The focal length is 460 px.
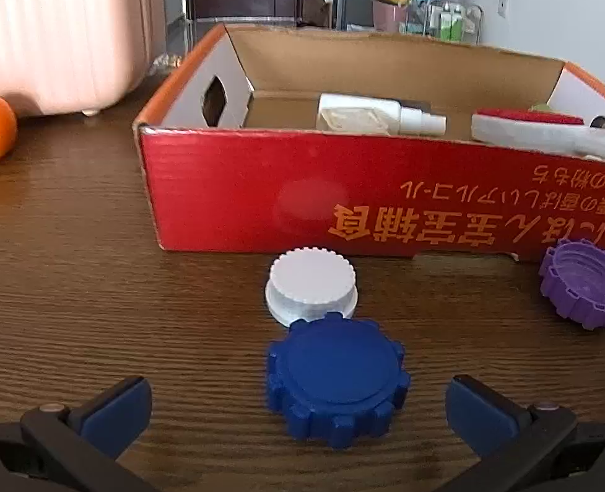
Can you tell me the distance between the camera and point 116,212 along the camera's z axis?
26.1 cm

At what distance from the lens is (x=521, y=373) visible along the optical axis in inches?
7.01

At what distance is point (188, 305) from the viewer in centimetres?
20.5

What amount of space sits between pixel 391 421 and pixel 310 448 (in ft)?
0.107

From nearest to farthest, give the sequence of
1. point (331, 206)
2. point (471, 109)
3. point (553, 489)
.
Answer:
point (553, 489)
point (331, 206)
point (471, 109)

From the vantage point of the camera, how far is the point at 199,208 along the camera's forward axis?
213 mm

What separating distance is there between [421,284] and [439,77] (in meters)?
0.248

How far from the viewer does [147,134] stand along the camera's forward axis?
18.8 cm

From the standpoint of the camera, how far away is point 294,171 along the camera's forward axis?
0.652 ft

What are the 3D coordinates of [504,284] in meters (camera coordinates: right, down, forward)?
(0.104, 0.019, 0.222)

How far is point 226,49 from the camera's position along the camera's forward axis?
1.153 feet

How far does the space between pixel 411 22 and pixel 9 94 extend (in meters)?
1.966

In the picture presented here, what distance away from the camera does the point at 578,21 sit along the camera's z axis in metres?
1.015

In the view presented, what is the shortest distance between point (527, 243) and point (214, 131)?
0.544ft

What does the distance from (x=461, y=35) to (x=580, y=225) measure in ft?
5.657

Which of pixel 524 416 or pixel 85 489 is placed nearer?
pixel 85 489

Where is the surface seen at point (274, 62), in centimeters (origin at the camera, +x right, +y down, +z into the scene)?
(-2.5, -16.0, 38.4)

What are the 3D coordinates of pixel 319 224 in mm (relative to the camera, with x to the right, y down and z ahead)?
(8, -10, 219)

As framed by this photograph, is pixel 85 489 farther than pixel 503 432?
No

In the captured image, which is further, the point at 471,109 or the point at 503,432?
the point at 471,109

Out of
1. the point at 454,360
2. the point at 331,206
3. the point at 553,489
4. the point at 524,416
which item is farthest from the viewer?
the point at 331,206

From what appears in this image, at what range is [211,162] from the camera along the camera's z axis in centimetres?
19.6

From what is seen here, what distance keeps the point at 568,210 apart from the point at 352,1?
279.4cm
